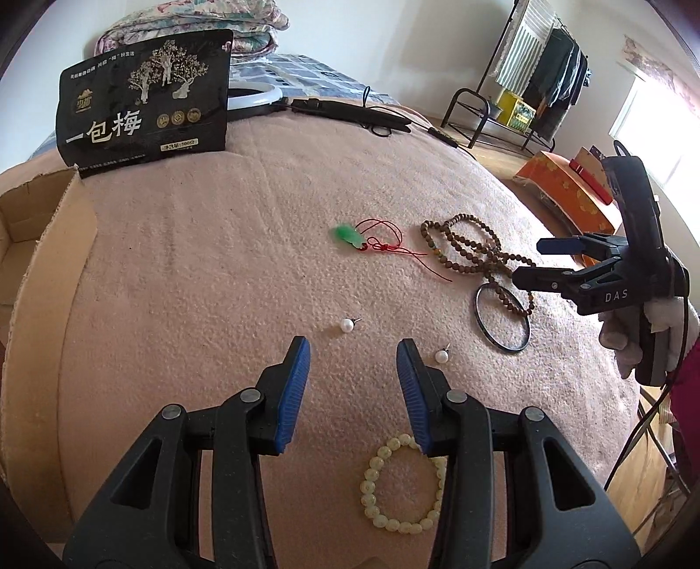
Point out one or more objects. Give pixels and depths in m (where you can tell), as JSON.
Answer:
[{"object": "black snack bag", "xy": [145, 96]}, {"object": "cardboard box", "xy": [39, 272]}, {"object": "cream bead bracelet", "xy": [404, 484]}, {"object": "clothes rack", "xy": [479, 131], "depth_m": 1.498}]

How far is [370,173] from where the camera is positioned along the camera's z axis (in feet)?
1.001

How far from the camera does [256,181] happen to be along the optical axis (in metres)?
0.243

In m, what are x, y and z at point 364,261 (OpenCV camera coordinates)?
(0.010, -0.012, 0.209)

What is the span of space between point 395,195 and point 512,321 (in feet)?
0.577

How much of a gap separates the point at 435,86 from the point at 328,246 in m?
2.151

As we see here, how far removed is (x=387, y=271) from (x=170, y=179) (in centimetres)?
23.4

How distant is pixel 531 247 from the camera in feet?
1.021

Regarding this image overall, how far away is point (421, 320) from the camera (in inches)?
7.42

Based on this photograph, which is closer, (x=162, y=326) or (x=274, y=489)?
(x=274, y=489)

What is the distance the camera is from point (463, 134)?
1605mm

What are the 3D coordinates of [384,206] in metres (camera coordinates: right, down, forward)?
(0.033, -0.069, 0.262)

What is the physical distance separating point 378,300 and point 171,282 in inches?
5.75

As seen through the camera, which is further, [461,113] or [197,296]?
[461,113]

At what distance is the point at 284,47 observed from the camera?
107.1cm

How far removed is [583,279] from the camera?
0.136m

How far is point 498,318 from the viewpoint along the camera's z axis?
0.211 metres

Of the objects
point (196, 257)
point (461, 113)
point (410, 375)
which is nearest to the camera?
point (410, 375)
